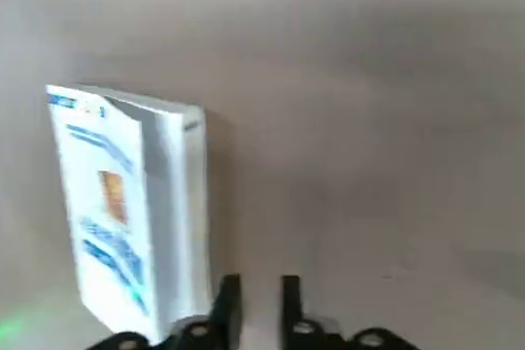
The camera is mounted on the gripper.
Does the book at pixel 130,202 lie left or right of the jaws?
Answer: left
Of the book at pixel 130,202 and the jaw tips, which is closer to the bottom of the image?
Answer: the jaw tips
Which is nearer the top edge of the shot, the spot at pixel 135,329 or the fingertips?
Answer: the fingertips
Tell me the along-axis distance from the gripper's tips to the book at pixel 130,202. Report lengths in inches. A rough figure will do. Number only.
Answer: 6
